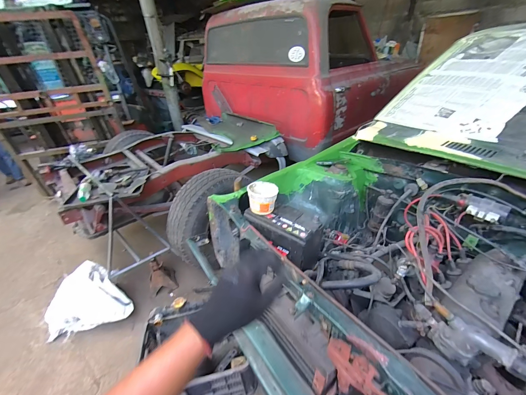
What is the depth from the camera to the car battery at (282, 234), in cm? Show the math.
Edges: (247, 209), (314, 265)
Physical span across the view ≈ 29.3 cm
Span in pixels = √((314 - 247)² + (265 - 209)²) = 87 px
Focal length ≈ 250 px
Distance = focal length · physical span / span in pixels = 250 · 29.3 / 87 = 84.2 cm
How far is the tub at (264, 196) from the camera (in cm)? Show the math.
Edges: (262, 181), (262, 215)
Physical span across the view ≈ 11.0 cm
Span in pixels = 215 - 181 = 34 px
Distance = focal length · physical span / span in pixels = 250 · 11.0 / 34 = 80.9 cm
